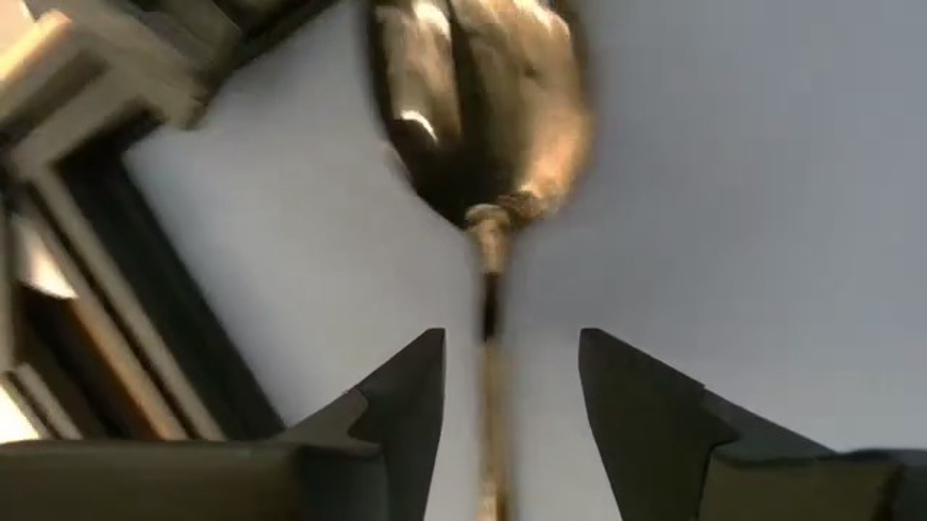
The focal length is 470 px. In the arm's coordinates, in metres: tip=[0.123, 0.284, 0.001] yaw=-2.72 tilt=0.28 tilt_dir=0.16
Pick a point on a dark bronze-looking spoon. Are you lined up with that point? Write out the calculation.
Dark bronze-looking spoon: at (485, 130)
Spot straight below the gripper: (514, 338)
Error right in the picture ≈ -0.005 m
Error up in the picture ≈ 0.048 m
Picture right, in the arm's axes = (cos(yaw), sin(yaw)) = (cos(-2.72), sin(-2.72)) = (-0.912, -0.409)
Picture up, in the arm's axes = (-sin(yaw), cos(yaw)) = (0.409, -0.912)
Move = error right × picture right + error up × picture up = -0.005 × (-0.912, -0.409) + 0.048 × (0.409, -0.912) = (0.024, -0.042) m
Goal = tip + move = (0.123, 0.284) + (0.024, -0.042) = (0.147, 0.242) m
Length of the move = √(0.024² + (-0.042)²) = 0.048 m
Lined up (within 0.02 m)? 0.048 ≥ 0.02, so no
